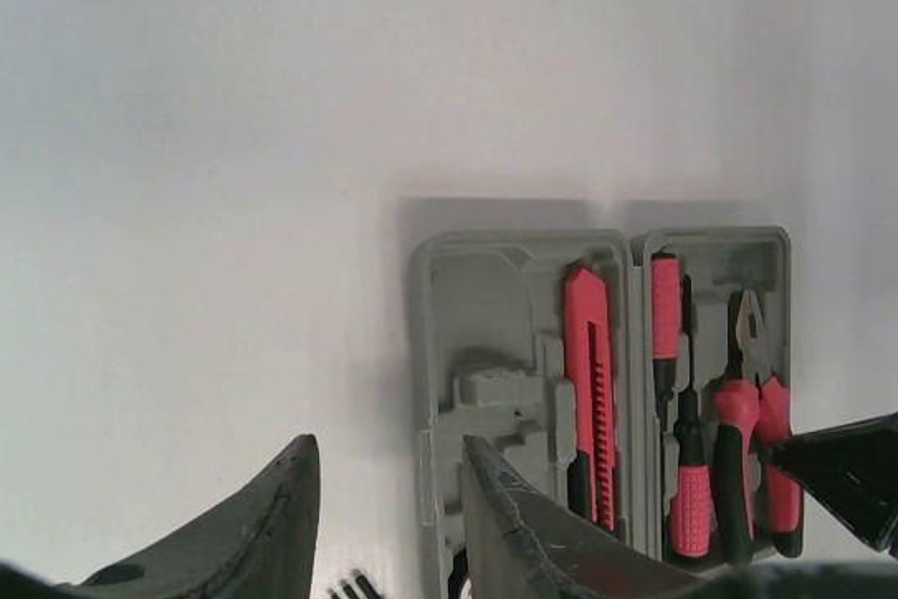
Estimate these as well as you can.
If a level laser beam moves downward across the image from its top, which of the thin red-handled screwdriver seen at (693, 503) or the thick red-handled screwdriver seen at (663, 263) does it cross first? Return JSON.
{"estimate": "the thick red-handled screwdriver"}

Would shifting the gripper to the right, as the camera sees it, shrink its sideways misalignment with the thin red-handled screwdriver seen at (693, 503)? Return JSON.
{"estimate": "yes"}

